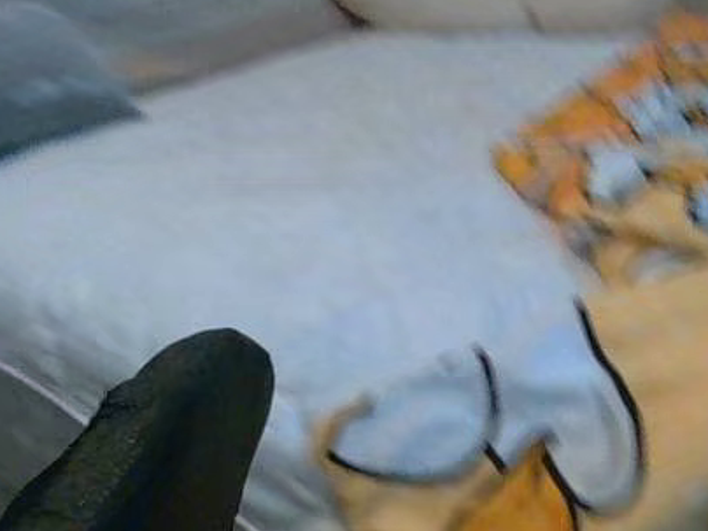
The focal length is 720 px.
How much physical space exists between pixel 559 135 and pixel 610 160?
0.705 feet

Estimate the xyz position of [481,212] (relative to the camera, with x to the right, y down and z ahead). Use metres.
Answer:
(0.125, -0.051, 0.701)

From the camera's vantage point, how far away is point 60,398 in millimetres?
646

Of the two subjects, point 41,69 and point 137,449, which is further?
point 41,69

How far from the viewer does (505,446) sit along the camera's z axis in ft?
1.29

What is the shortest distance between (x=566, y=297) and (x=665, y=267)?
0.09 metres

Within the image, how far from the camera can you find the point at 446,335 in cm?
51.7

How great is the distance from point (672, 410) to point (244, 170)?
0.65 m

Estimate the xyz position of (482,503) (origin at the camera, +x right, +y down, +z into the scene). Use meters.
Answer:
(0.070, 0.131, 0.381)

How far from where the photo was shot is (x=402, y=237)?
676 millimetres

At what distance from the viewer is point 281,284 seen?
0.63 metres

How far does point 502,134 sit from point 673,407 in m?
0.60

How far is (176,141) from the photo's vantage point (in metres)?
1.03

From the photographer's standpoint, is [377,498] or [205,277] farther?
[205,277]

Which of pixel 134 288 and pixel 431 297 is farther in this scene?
pixel 134 288

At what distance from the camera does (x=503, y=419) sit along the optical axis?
40.1cm

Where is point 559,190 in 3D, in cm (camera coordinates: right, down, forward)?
(18.8, -6.8, 64.5)

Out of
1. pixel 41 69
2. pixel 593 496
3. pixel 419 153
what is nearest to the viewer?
pixel 593 496

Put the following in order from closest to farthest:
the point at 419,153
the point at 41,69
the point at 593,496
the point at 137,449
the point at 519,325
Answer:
the point at 137,449
the point at 593,496
the point at 519,325
the point at 419,153
the point at 41,69

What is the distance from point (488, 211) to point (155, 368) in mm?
634

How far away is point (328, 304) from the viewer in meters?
0.59

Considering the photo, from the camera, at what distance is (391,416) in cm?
43.3

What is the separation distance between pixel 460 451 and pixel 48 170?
0.77m
